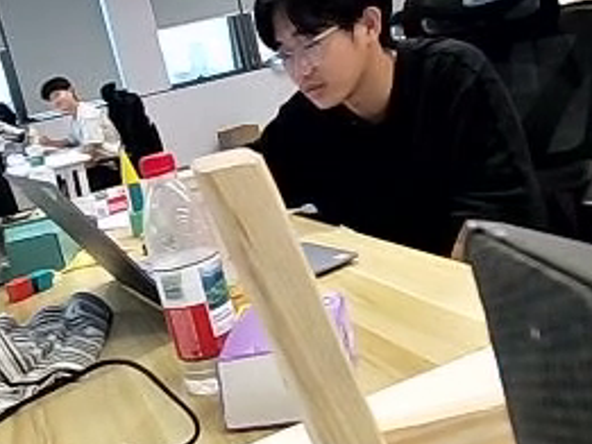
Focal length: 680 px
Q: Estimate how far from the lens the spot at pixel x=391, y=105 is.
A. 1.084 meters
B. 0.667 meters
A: A.
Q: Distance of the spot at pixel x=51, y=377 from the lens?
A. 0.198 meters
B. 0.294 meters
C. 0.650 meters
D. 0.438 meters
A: C.
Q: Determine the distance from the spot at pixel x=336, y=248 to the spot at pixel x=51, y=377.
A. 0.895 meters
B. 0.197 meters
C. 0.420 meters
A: C.
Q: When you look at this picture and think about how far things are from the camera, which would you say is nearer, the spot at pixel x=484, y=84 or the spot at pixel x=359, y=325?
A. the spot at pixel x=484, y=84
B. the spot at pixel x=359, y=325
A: B.
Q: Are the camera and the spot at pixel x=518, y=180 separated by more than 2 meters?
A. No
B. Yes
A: A.
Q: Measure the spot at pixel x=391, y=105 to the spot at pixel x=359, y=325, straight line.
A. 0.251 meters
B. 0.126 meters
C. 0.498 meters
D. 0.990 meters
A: C.
